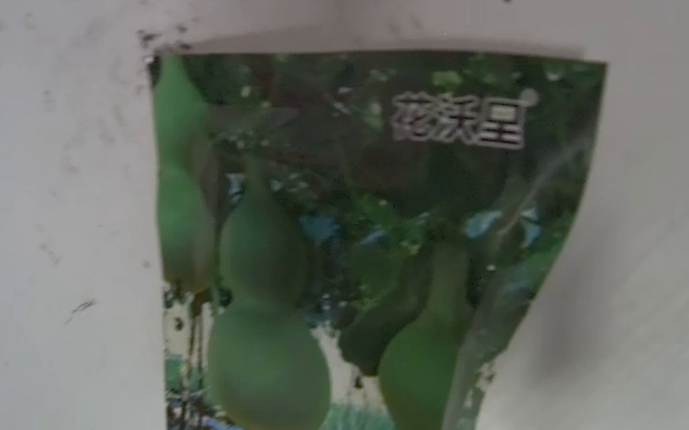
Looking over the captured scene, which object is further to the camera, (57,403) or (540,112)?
(57,403)

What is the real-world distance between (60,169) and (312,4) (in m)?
0.092

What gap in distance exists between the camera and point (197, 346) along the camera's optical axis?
0.463 feet

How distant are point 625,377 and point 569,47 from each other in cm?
7.0

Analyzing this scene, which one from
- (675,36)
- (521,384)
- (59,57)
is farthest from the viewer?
(59,57)

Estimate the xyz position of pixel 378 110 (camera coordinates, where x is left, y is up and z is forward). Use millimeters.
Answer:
(-8, 22, 110)

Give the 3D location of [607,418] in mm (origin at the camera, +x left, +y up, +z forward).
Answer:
(-63, -45, 110)

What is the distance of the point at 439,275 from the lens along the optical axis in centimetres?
10.6

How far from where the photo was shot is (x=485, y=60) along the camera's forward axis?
0.103 meters

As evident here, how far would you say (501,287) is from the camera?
105mm

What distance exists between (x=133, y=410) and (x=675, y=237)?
0.159m

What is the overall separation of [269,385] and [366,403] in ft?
0.092

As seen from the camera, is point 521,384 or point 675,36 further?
point 521,384

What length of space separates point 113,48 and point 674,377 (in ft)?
0.534

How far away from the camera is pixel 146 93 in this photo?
138mm

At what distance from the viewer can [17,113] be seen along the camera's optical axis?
0.152 m

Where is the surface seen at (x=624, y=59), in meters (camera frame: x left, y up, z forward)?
(-0.058, 0.030, 0.099)

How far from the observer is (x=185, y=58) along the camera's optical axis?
0.131 metres

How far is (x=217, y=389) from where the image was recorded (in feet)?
0.453

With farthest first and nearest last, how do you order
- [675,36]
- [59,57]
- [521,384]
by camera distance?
[59,57] → [521,384] → [675,36]

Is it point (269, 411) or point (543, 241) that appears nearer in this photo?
point (543, 241)

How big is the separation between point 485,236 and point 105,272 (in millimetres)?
116

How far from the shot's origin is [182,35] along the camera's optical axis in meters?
0.132
